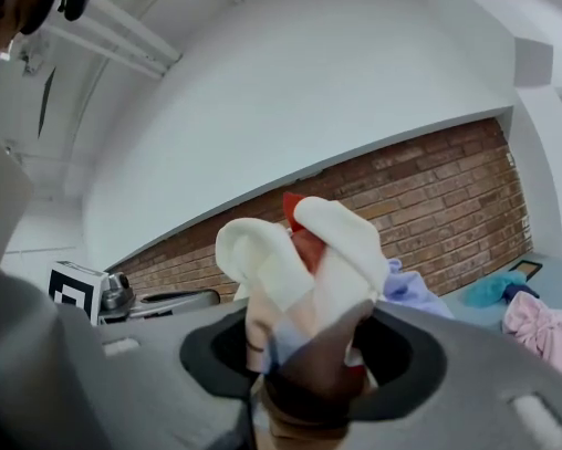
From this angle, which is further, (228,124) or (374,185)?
(228,124)

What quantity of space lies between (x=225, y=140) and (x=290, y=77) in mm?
395

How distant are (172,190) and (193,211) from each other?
229 mm

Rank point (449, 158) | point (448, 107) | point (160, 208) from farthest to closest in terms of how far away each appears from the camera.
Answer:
point (160, 208) > point (449, 158) > point (448, 107)

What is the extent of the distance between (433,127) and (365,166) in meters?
0.31

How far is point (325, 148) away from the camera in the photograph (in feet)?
1.74

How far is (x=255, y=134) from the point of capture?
63.7 cm

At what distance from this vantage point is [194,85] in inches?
31.65

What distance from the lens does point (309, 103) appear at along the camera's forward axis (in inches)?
21.20

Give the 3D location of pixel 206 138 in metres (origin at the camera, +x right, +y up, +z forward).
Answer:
(-0.379, 0.415, 0.751)

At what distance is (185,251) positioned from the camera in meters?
1.05

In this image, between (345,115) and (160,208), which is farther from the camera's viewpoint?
(160,208)

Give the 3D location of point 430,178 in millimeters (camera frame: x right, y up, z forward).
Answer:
(588, 181, 489)

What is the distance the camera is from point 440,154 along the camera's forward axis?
459mm

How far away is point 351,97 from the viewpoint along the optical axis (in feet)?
1.56

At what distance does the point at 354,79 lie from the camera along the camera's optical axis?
46.0 cm

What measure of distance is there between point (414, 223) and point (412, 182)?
0.544 ft

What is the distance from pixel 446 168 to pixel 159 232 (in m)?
1.51

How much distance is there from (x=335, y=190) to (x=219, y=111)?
681 mm

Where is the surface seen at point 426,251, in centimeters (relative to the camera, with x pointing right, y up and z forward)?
(57.2, -11.7, 51.6)

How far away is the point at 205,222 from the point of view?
953 mm

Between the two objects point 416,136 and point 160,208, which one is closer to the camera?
point 416,136

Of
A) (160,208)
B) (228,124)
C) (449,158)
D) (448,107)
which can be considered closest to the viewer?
(448,107)
